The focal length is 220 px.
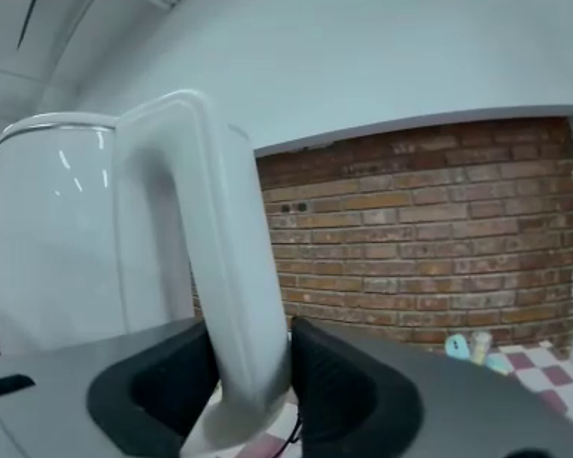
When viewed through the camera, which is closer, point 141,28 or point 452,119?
point 452,119

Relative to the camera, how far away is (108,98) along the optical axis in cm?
139.2

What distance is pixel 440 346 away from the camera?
665 millimetres

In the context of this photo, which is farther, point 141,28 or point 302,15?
point 141,28

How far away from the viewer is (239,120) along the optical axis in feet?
2.696

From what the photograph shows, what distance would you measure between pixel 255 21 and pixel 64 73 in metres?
2.846

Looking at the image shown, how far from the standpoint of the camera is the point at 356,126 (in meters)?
0.647

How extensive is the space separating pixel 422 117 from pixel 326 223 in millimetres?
470

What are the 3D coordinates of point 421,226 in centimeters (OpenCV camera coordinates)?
(44.4, -0.5, 69.7)

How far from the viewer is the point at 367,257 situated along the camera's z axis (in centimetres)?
77.3

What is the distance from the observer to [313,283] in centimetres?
85.6

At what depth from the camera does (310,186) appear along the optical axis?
0.852 metres

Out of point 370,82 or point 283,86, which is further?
point 283,86

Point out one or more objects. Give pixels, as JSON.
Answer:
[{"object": "curved white handle", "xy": [221, 252]}]

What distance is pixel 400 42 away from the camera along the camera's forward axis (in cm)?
56.1

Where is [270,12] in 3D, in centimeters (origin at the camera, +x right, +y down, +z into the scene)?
(-3.8, -95.6, 74.2)

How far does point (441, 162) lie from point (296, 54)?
0.642 meters

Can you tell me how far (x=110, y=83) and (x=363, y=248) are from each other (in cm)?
237.2
